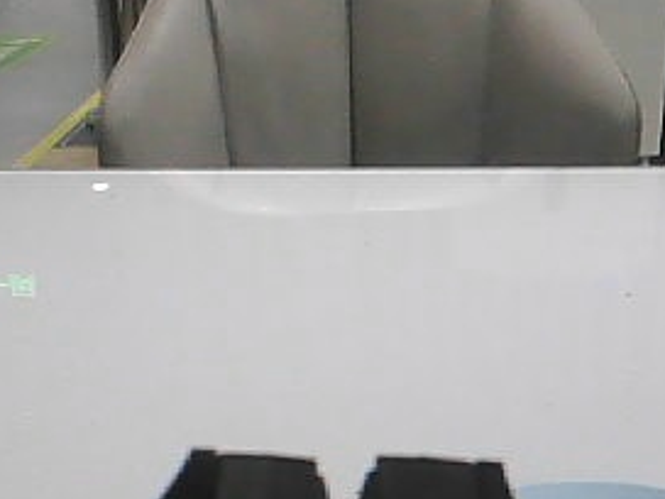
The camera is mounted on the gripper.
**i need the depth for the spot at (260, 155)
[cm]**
~114.9cm

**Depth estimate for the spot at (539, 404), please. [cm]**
~55.0cm

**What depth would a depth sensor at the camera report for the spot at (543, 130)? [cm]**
~109.9cm

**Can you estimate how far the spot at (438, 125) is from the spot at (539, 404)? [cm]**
~63.3cm

